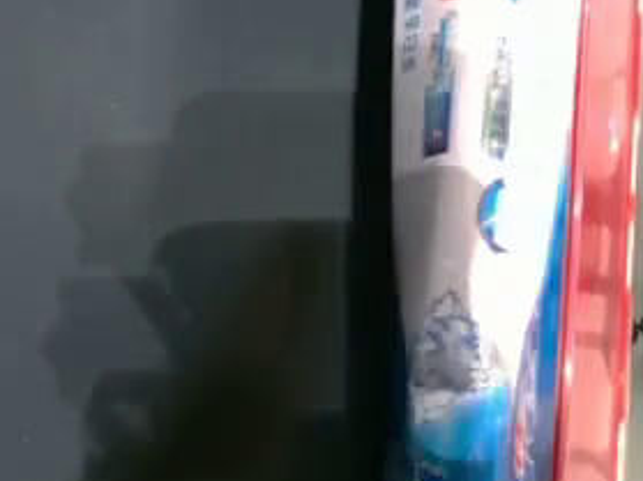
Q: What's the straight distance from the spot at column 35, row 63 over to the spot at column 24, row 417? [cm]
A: 7.0
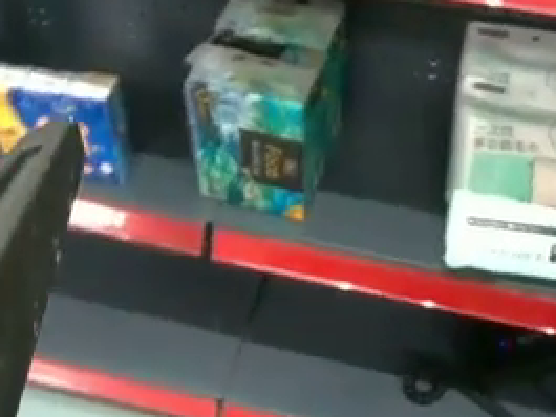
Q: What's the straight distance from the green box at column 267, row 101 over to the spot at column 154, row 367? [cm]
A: 54.6
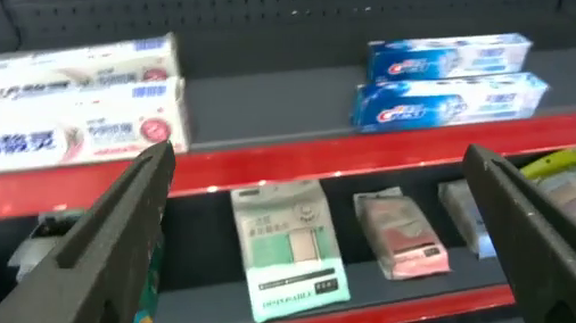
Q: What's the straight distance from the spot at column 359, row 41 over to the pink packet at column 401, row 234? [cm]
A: 37.8
